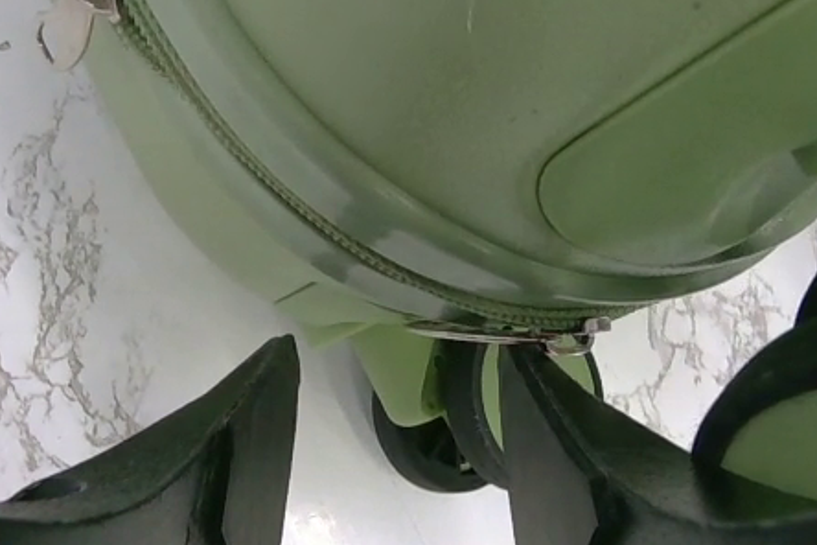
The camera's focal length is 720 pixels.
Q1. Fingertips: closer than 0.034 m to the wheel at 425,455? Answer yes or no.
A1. No.

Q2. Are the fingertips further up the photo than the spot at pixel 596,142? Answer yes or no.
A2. No.

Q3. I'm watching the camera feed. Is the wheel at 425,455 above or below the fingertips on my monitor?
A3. In the photo, the wheel at 425,455 is below the fingertips.

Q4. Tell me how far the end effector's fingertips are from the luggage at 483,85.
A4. Around 0.077 m, I'd say.

